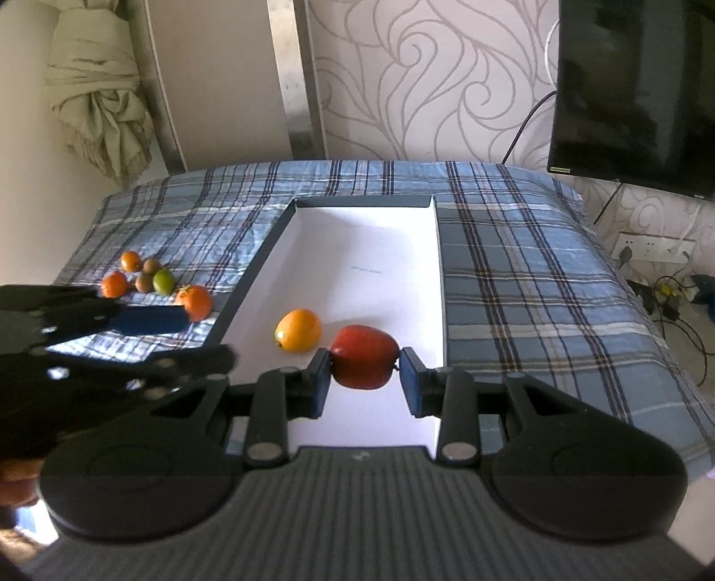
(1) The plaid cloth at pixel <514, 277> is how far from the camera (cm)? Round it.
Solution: around 32 centimetres
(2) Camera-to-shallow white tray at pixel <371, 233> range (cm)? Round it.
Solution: around 39 centimetres
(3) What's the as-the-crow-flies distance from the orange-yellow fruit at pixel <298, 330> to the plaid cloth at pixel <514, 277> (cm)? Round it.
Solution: around 22 centimetres
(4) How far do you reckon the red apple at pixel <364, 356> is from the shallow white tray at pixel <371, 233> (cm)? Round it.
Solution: around 27 centimetres
